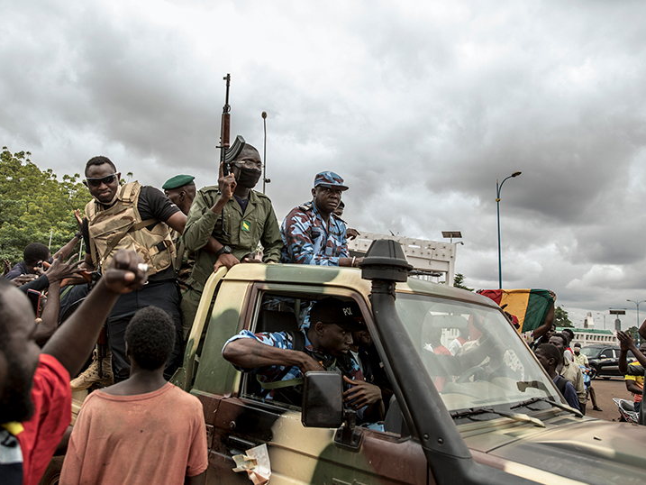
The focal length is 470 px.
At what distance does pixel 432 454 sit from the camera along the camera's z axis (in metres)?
1.64

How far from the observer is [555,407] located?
2.50 meters

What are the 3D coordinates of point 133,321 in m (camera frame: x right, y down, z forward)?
(-0.84, 0.35, 2.08)

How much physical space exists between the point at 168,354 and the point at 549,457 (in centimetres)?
156

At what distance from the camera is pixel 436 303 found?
8.08 ft

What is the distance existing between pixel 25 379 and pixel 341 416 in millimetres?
1071

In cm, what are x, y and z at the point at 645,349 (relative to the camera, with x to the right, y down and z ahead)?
(466, 155, 698)

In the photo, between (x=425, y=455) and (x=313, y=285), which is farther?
(x=313, y=285)

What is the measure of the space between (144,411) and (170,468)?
0.24m

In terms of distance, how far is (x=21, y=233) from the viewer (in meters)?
23.8

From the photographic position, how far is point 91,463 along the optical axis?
1818 mm

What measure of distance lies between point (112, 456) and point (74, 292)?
2.32 metres

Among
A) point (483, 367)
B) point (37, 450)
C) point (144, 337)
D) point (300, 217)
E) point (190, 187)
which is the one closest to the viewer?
point (37, 450)

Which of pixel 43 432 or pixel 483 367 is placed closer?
pixel 43 432

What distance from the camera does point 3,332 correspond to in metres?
1.00

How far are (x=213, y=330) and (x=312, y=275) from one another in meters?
0.63

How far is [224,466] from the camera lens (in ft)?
7.22

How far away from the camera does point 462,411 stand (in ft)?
6.68

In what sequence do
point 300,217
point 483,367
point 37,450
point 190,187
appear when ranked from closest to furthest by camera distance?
point 37,450 < point 483,367 < point 300,217 < point 190,187

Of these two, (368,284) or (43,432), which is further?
(368,284)

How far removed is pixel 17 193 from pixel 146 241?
1247 inches

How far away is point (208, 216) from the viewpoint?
3.30m

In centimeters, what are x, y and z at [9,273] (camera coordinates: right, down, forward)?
(-345, 34, 512)
